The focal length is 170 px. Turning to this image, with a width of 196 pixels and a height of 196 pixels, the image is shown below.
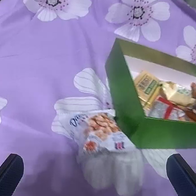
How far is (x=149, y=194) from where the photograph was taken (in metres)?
0.191

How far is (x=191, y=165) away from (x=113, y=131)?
0.548 ft

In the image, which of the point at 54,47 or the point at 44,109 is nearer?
the point at 44,109

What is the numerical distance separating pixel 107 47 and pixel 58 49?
14.2 centimetres

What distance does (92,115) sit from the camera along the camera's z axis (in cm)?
20.2

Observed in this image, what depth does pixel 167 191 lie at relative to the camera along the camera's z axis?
20.1 cm

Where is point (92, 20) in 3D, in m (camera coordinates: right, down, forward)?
(-0.016, -0.265, 0.552)

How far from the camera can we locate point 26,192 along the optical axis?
148mm

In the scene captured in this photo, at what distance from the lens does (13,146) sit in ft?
0.591

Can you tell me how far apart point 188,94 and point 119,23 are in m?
0.360

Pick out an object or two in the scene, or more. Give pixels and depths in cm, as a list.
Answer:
- peanut packet (104, 135): 18.8 cm
- green box (176, 136): 23.1 cm

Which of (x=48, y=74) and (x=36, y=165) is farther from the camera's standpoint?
(x=48, y=74)

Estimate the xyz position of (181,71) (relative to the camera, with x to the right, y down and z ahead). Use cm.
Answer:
(21.0, -6.7, 40.0)

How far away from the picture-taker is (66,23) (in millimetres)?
456

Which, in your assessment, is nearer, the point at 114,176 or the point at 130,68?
the point at 114,176

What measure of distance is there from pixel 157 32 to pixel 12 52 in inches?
19.11

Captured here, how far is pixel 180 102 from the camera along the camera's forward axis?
1.043 feet

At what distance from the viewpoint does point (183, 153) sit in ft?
0.857
